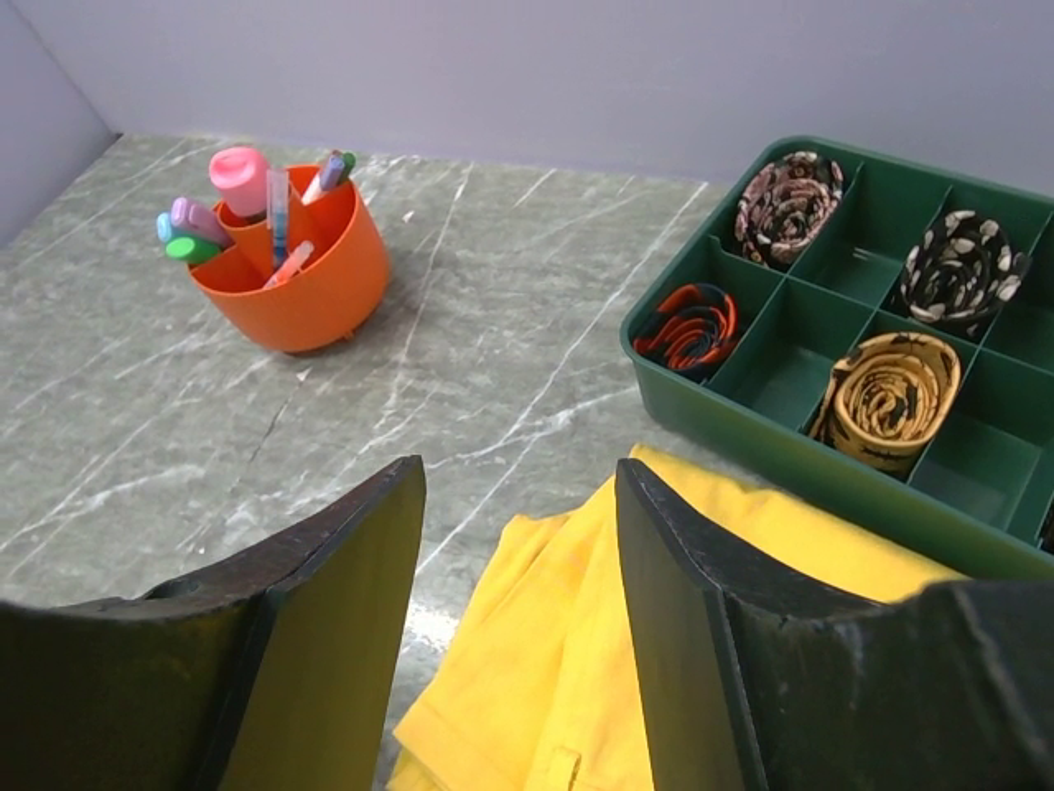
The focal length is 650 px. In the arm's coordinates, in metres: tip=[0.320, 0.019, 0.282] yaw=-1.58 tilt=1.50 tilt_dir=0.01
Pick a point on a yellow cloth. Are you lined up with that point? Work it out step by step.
Yellow cloth: at (529, 707)
Going straight down, the gripper lands at: (618, 685)
Offset right in the picture ≈ -0.051 m
Offset up in the picture ≈ -0.006 m
Picture right, in the arm's axes = (cos(yaw), sin(yaw)) = (cos(-1.58), sin(-1.58)) = (-0.009, -1.000)
Picture up, in the arm's axes = (-sin(yaw), cos(yaw)) = (1.000, -0.009)
Move = offset right × picture right + offset up × picture up = -0.051 × (-0.009, -1.000) + (-0.006) × (1.000, -0.009) = (-0.006, 0.051) m
New position = tip + move = (0.320, 0.019) + (-0.006, 0.051) = (0.314, 0.070) m
Distance to move = √((-0.006)² + 0.051²) = 0.051 m
Lined up (within 0.02 m)? 0.051 ≥ 0.02, so no
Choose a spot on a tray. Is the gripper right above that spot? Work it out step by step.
Tray: at (975, 498)
Going straight down, the gripper lands at: (618, 685)
Offset right in the picture ≈ 0.219 m
Offset up in the picture ≈ 0.105 m
Picture right, in the arm's axes = (cos(yaw), sin(yaw)) = (cos(-1.58), sin(-1.58)) = (-0.009, -1.000)
Picture up, in the arm's axes = (-sin(yaw), cos(yaw)) = (1.000, -0.009)
Move = offset right × picture right + offset up × picture up = 0.219 × (-0.009, -1.000) + 0.105 × (1.000, -0.009) = (0.103, -0.220) m
New position = tip + move = (0.320, 0.019) + (0.103, -0.220) = (0.423, -0.201) m
Distance to move = √(0.103² + (-0.220)²) = 0.243 m
Lined up (within 0.02 m)? 0.243 ≥ 0.02, so no
